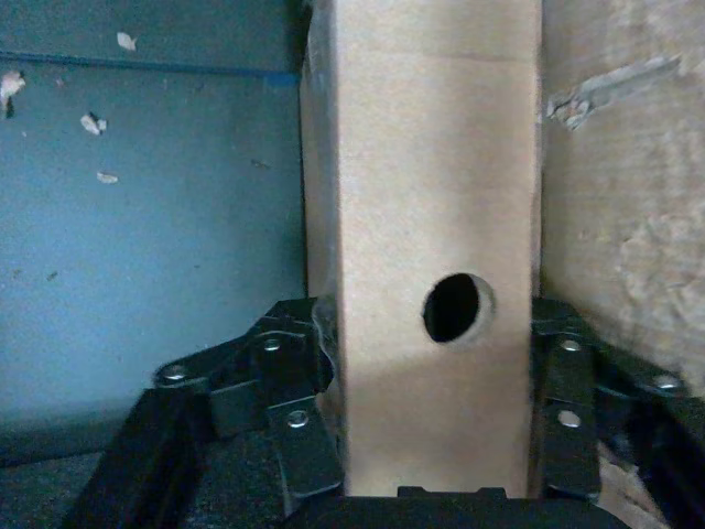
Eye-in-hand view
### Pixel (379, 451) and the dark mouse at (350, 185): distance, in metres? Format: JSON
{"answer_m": null}

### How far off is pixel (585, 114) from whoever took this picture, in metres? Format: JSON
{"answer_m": 0.137}

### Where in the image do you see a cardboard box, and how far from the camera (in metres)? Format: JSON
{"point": [426, 164], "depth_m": 0.118}

